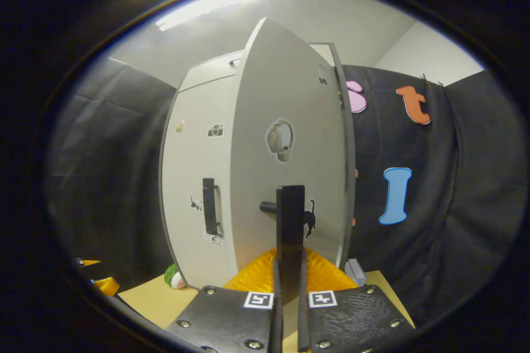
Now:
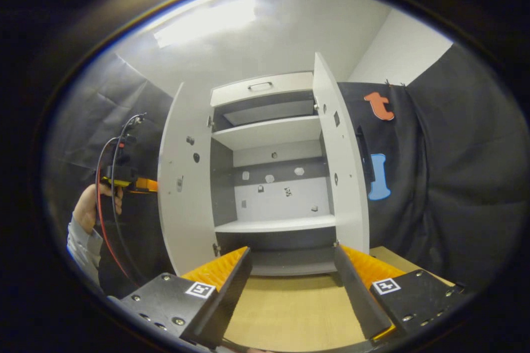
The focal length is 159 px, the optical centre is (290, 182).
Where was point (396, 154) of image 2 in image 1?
[424, 170]
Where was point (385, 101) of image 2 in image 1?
[421, 100]
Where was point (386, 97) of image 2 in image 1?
[423, 95]
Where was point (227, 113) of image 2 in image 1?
hidden
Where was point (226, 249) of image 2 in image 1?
hidden
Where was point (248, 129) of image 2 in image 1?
hidden
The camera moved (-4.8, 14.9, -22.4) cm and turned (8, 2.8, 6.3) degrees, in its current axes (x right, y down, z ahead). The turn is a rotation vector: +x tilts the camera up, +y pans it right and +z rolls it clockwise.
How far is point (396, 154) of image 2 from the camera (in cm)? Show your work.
Same point in image 1: (424, 170)
Lens distortion: too large to triangulate
Estimated depth ≈ 85.2 cm
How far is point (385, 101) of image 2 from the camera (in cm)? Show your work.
Same point in image 1: (421, 100)
Lens distortion: too large to triangulate
Estimated depth ≈ 87.8 cm
